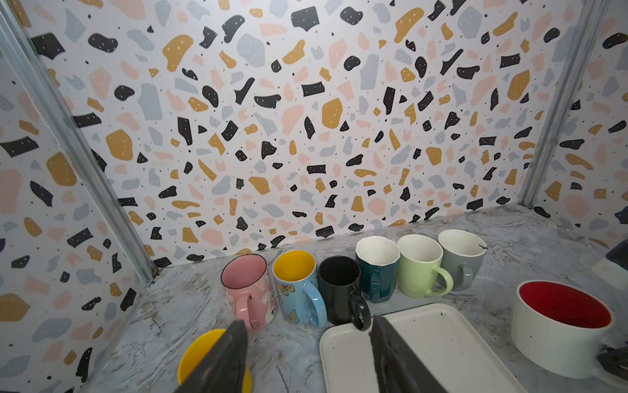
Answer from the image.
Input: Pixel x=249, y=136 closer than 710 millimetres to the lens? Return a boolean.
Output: True
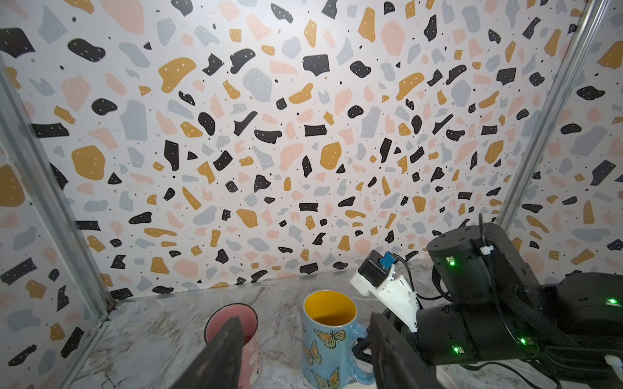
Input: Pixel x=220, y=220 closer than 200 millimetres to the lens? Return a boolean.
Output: False
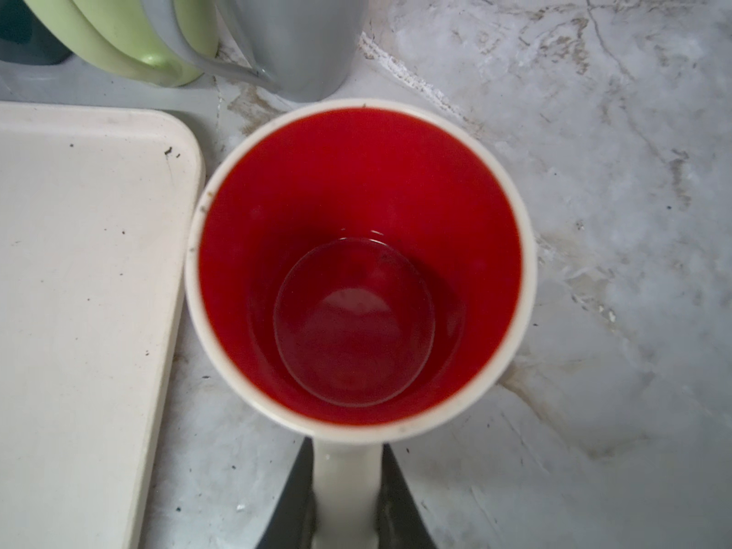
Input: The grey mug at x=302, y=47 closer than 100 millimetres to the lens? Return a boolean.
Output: False
